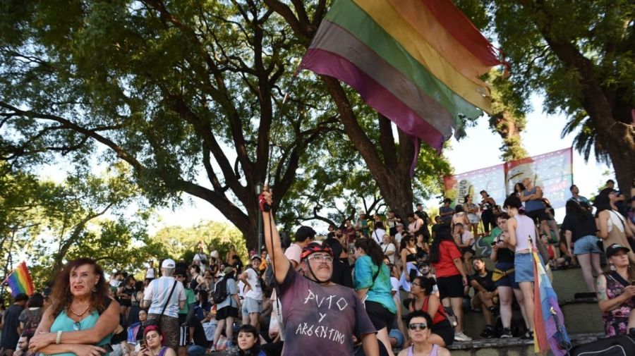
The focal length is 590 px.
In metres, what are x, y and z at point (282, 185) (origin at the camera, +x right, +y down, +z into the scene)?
(-1.31, 0.27, 22.08)

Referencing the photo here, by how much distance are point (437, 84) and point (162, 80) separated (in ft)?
39.7

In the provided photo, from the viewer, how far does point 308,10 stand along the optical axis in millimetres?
20328

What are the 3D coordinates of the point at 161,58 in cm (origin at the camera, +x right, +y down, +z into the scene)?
(-427, -329, 1612)

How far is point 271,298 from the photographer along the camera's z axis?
638 centimetres

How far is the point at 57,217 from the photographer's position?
29.1 meters

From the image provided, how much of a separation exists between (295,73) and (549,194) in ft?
40.1

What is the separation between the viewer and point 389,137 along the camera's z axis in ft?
56.5

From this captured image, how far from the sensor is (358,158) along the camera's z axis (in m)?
24.2

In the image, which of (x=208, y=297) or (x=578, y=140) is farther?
(x=578, y=140)

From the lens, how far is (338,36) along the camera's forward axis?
575 cm

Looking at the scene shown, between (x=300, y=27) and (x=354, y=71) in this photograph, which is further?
(x=300, y=27)

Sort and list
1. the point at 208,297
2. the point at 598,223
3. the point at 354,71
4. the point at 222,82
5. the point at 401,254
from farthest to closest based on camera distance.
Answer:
the point at 222,82 > the point at 208,297 > the point at 401,254 > the point at 598,223 > the point at 354,71

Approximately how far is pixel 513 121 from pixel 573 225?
16.9 meters

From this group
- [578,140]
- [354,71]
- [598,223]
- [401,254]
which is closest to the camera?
[354,71]

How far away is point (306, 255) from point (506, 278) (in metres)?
4.73

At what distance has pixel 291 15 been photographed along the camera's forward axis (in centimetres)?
1559

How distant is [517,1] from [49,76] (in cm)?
1422

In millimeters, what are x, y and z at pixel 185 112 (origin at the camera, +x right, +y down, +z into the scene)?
(-4181, -2085, 18656)

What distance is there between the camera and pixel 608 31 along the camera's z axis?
12.5 metres

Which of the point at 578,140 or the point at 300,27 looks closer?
the point at 300,27

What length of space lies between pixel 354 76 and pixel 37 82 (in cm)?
1497

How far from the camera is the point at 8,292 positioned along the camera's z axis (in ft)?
116
